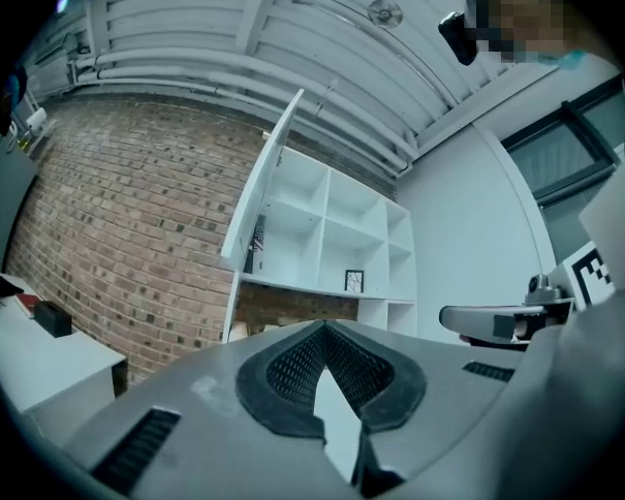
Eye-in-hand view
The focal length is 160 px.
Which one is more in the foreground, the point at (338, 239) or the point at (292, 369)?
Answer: The point at (292, 369), I think.
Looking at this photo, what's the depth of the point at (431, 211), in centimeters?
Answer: 112.2 cm, roughly.
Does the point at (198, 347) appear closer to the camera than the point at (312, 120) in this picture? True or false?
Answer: True
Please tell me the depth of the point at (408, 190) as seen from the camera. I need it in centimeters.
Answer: Approximately 139.5 cm.
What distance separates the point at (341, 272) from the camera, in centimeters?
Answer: 92.3 cm, roughly.
